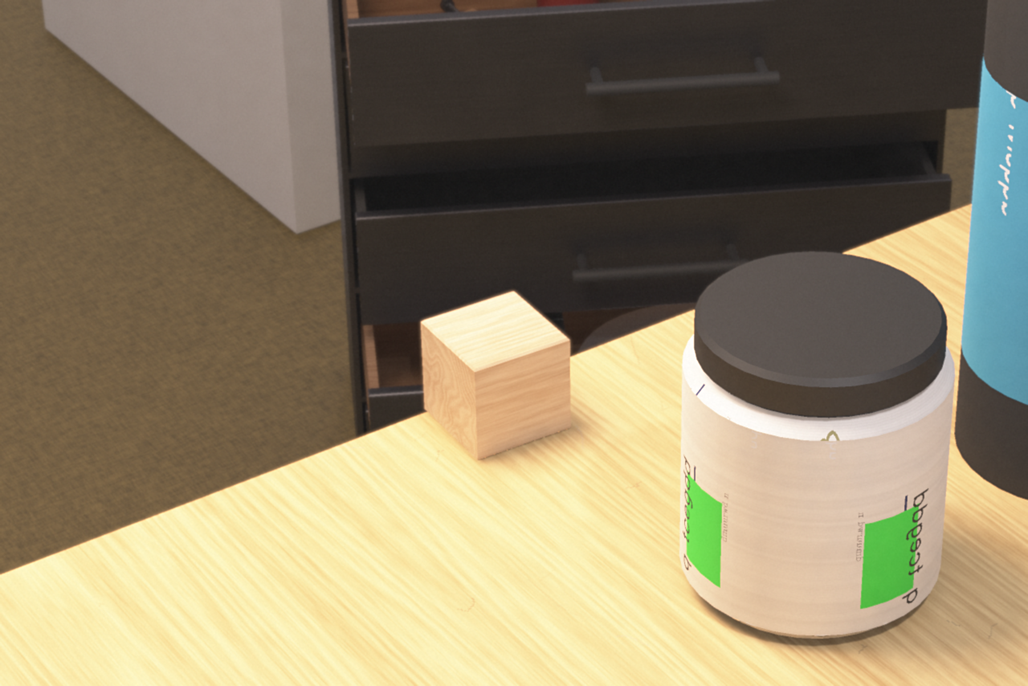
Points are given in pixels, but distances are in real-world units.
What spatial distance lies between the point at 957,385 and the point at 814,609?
17.3 centimetres

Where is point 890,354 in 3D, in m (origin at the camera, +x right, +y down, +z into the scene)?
(0.120, 0.004, 0.893)

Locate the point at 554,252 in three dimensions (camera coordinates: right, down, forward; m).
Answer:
(0.034, -0.076, 2.374)

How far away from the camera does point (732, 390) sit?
2.947ft

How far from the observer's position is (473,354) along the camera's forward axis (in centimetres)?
101.6

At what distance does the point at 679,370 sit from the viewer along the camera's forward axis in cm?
107.8

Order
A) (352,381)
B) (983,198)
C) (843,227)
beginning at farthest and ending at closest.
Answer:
(352,381), (843,227), (983,198)

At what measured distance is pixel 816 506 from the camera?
0.902 metres

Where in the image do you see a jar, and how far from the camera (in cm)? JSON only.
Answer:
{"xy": [815, 443], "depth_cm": 88.9}

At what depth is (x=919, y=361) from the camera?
2.925ft

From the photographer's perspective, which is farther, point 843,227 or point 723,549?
point 843,227

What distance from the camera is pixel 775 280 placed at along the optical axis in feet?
3.059

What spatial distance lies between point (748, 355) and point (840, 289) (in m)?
0.051

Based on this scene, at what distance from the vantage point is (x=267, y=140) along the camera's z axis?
9.769ft

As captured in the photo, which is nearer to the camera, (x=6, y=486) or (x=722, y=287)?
(x=722, y=287)

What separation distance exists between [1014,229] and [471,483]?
21.6cm

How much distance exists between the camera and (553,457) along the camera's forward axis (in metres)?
1.031

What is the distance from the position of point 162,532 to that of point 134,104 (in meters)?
2.308
